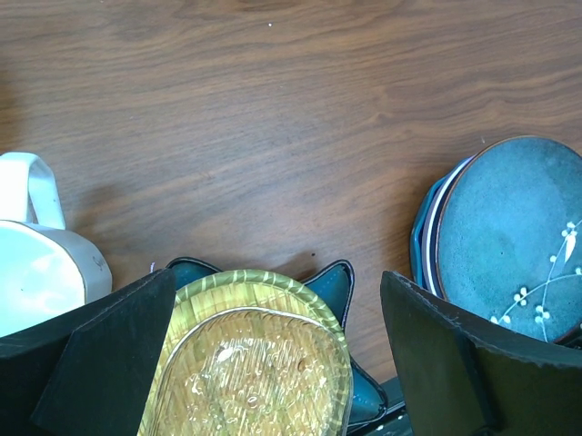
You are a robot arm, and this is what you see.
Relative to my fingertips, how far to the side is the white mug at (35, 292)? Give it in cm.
17.7 centimeters left

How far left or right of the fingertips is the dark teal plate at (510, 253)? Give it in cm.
22.7 centimeters right

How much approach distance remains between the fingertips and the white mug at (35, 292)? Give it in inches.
around 1.9 inches

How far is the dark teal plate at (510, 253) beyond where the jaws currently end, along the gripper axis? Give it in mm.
around 132 millimeters

